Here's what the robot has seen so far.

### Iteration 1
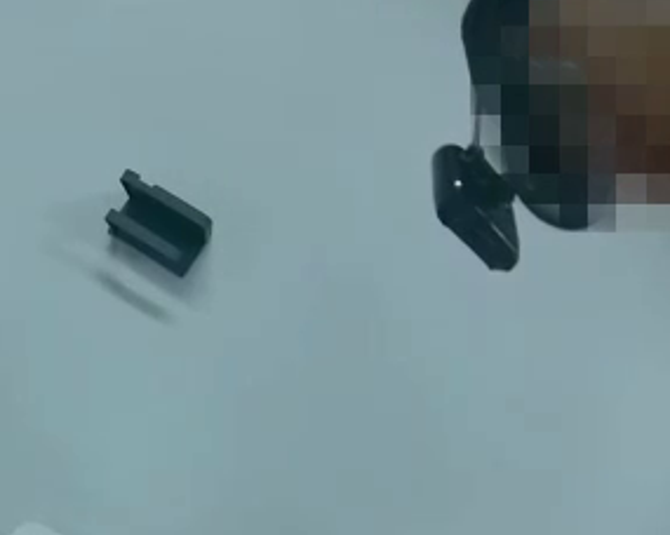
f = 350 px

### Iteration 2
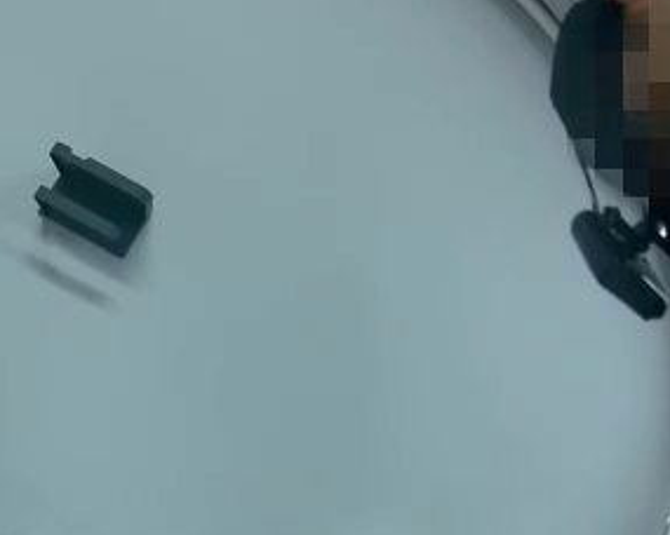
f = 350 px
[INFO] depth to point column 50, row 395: 0.43 metres
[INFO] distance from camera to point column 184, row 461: 0.52 metres
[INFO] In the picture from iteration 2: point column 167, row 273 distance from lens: 0.57 metres

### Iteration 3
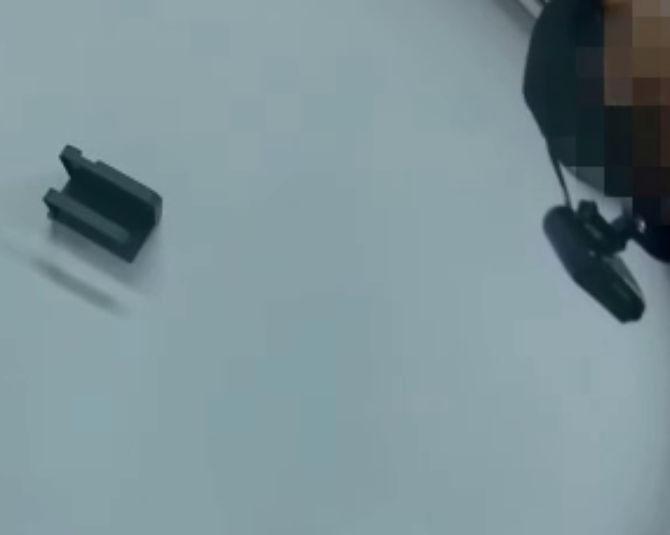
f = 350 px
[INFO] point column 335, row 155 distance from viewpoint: 0.76 metres
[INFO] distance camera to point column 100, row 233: 0.47 metres
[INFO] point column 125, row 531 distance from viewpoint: 0.43 metres
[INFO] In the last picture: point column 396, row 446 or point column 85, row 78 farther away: Point column 396, row 446
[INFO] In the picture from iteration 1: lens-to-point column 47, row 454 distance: 0.45 metres
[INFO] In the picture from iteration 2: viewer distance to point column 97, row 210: 0.50 metres
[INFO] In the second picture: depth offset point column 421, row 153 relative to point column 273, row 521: 0.30 metres
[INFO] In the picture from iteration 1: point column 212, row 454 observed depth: 0.57 metres
